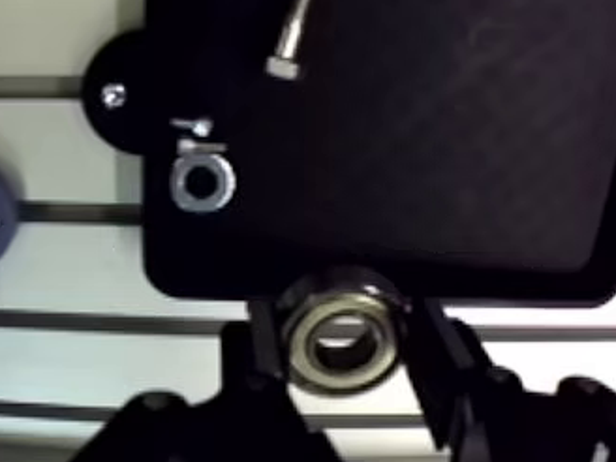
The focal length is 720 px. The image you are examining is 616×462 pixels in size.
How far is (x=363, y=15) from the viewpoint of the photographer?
0.24 m

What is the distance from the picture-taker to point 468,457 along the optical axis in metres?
0.12

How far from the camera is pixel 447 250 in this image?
11.40 inches

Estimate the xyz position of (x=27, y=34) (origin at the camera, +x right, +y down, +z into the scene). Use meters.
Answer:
(-0.098, -0.071, 0.235)

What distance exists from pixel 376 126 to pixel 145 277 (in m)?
0.11

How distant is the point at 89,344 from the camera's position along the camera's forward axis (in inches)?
11.53

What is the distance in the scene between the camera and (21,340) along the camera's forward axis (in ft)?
0.95

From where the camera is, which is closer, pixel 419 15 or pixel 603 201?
pixel 419 15

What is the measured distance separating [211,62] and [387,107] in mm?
66

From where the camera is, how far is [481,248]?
291mm

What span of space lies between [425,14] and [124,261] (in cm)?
14.9

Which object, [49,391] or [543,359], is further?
[543,359]

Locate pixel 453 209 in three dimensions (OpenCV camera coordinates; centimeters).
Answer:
(5.8, -0.9, 28.2)

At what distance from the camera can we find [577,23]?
25.3cm

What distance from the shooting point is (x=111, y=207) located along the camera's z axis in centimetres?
27.3

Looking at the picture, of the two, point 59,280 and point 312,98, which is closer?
point 312,98

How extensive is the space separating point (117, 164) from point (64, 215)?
33 mm
